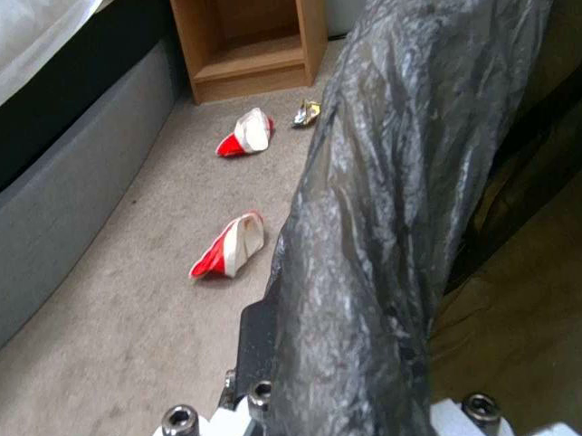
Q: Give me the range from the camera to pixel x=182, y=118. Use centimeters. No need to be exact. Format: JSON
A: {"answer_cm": 123}
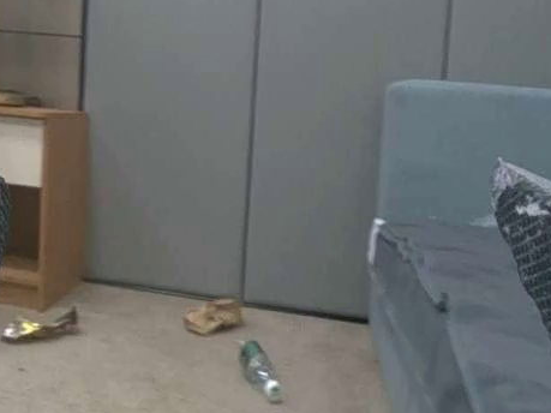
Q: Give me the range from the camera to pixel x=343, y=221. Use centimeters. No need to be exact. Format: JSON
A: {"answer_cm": 167}
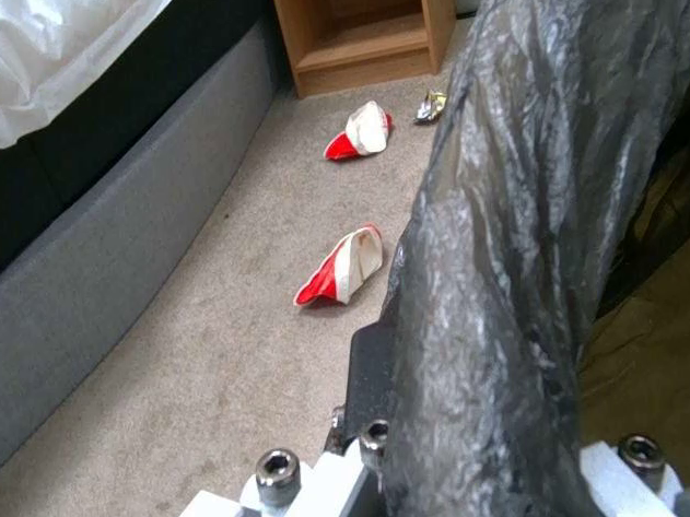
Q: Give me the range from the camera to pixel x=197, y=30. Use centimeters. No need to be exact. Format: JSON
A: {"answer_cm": 101}
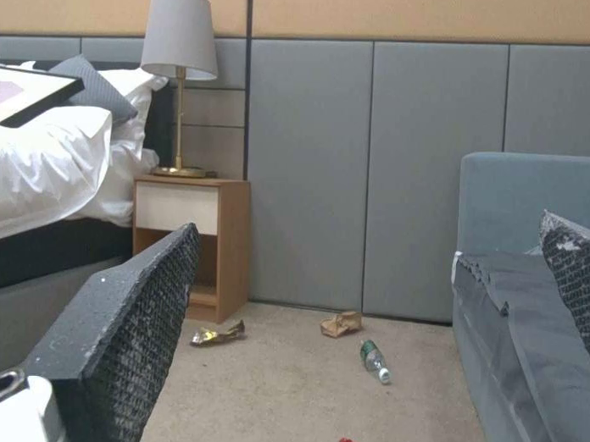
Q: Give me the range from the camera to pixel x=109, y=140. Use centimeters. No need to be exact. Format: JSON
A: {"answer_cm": 140}
